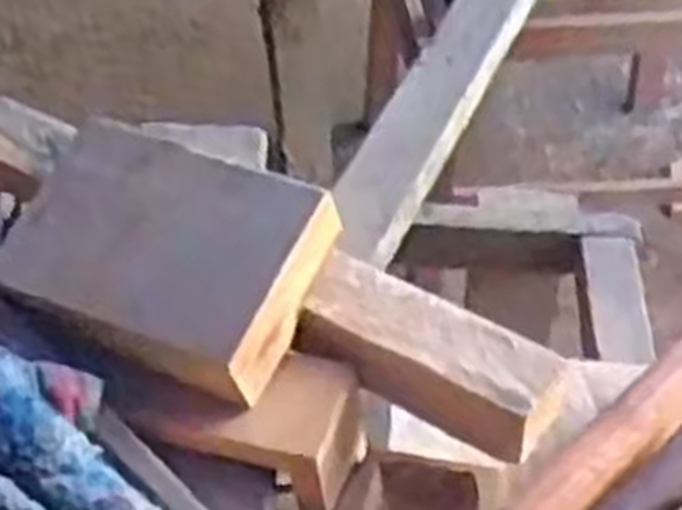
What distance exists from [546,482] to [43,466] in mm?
253

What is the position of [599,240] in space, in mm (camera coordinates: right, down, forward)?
(180, -11, 882)

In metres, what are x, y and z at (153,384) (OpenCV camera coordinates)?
(-0.094, 0.065, 0.648)

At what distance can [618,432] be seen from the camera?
676 mm

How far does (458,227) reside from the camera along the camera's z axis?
2.944ft

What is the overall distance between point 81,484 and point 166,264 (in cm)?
13.3

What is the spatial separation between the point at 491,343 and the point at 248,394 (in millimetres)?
130

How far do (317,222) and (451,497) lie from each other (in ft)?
0.54

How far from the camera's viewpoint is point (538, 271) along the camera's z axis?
0.93 metres

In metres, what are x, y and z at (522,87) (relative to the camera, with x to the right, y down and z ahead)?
(0.288, -0.265, 2.037)

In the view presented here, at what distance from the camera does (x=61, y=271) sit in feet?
2.17

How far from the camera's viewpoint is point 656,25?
148.2 centimetres

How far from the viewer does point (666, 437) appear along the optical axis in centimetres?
68.3

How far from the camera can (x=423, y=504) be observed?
0.67 meters

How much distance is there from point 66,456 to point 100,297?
0.347 ft

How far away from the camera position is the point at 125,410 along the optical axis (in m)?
0.64

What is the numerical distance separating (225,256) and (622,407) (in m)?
0.23

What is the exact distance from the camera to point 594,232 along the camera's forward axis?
886 millimetres
